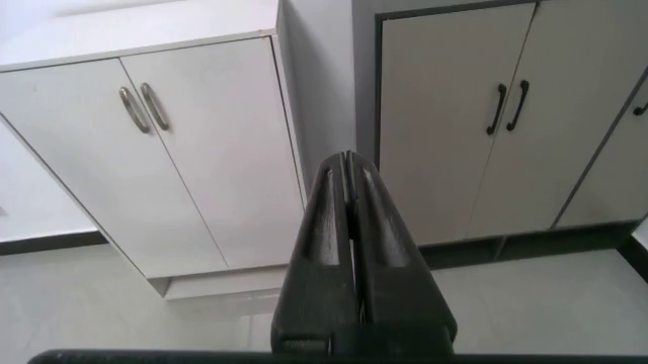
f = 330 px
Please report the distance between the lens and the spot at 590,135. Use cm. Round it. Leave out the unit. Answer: 87
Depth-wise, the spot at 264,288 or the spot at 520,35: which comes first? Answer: spot at 520,35
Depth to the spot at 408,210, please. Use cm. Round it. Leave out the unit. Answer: 99
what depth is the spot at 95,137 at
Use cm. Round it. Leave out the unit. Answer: 72
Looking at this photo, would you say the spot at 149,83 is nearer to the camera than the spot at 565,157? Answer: yes
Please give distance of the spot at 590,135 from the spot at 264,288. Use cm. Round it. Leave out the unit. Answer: 110
